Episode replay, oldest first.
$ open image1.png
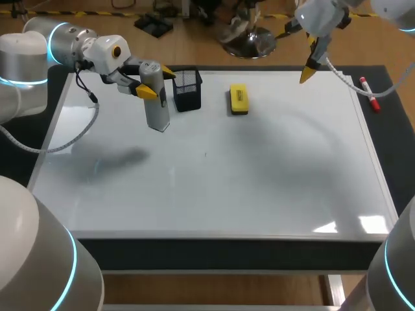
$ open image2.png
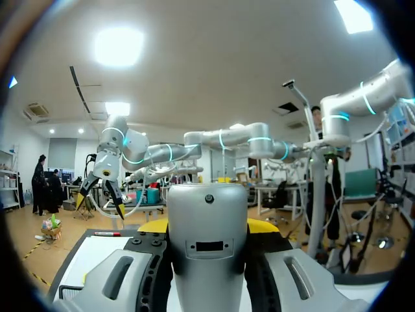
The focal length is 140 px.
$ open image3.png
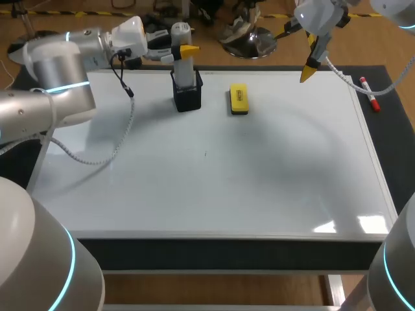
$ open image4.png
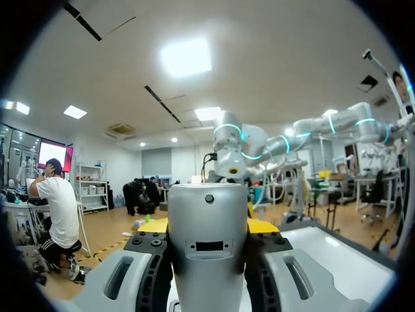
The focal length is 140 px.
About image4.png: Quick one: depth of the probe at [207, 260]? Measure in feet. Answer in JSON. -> {"estimate_ft": 0.2}
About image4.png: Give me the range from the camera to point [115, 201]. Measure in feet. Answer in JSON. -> {"estimate_ft": 13.1}
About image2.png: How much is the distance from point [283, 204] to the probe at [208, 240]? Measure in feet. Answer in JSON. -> {"estimate_ft": 9.5}
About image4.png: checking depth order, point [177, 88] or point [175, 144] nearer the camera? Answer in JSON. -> {"estimate": "point [177, 88]"}
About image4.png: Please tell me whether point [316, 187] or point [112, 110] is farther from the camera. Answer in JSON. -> {"estimate": "point [112, 110]"}
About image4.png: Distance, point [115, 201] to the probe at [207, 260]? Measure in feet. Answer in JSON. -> {"estimate_ft": 17.9}
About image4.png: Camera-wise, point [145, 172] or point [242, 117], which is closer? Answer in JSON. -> {"estimate": "point [242, 117]"}
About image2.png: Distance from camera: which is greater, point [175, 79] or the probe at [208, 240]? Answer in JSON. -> {"estimate": "point [175, 79]"}
